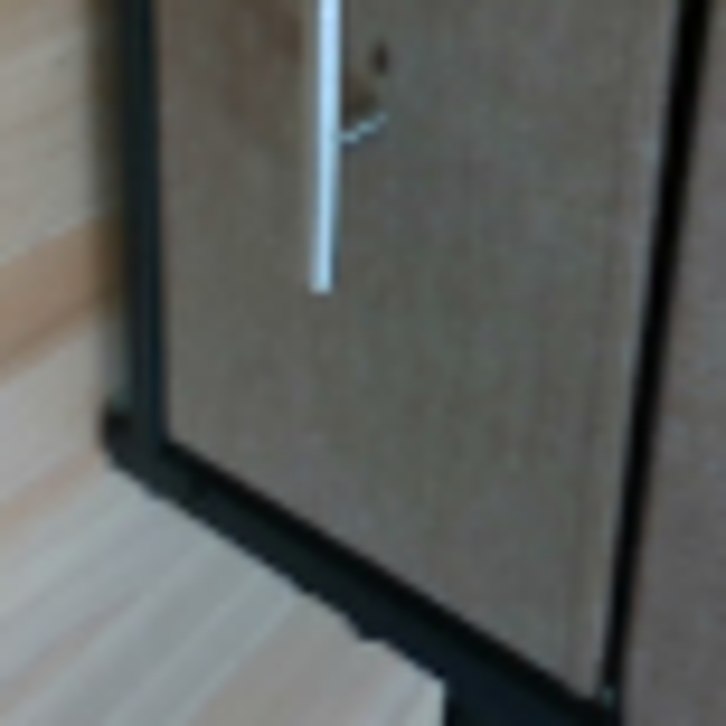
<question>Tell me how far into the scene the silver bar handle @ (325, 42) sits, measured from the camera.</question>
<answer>39.1 centimeters.</answer>
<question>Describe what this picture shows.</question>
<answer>A blurry close-up of a brownish-grey panel with a dark frame and a vertical silver bar handle, next to pale wood-look surfaces.</answer>
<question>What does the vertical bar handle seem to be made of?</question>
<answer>Shiny metal</answer>
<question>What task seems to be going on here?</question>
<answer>The camera may be approaching a door or panel to open it, though no action is clearly visible.</answer>
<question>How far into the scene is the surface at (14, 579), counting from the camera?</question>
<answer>48.3 centimeters.</answer>
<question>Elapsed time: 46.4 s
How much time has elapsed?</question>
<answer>46.4 s</answer>
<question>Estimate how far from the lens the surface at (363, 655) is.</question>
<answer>75.0 centimeters.</answer>
